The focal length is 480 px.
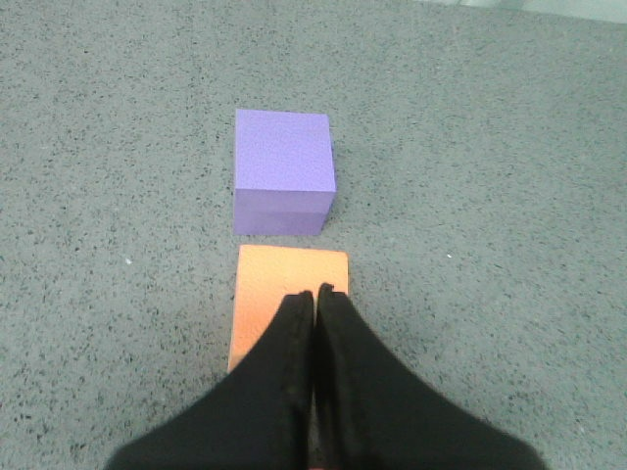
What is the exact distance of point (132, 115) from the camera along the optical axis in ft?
1.209

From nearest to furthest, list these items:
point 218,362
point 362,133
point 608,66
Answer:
point 218,362 < point 362,133 < point 608,66

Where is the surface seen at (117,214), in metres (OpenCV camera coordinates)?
(-0.133, 0.001, 0.326)

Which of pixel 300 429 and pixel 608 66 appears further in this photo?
pixel 608 66

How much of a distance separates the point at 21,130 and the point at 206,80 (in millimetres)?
140

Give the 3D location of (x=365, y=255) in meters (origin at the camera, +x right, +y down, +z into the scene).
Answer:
(0.037, 0.030, 0.342)

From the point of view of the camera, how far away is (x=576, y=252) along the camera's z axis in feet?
1.221

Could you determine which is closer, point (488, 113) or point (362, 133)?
point (362, 133)

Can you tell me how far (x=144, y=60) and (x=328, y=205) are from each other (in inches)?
8.39

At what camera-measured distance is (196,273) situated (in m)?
0.315

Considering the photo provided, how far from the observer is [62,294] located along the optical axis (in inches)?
11.58

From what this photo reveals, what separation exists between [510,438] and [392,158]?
1.108ft

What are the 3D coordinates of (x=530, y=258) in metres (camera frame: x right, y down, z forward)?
(0.162, 0.034, 0.363)

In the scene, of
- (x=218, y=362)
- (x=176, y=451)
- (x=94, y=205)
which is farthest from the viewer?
(x=94, y=205)

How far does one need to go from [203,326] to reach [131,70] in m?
0.221

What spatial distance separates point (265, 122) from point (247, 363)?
241mm

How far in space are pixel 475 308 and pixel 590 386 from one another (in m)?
0.086

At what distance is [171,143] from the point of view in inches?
14.24

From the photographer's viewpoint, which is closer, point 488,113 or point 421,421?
point 421,421

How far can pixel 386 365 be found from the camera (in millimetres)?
83

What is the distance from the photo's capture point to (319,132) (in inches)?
12.27

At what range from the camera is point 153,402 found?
27.3cm

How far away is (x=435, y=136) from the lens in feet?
1.340
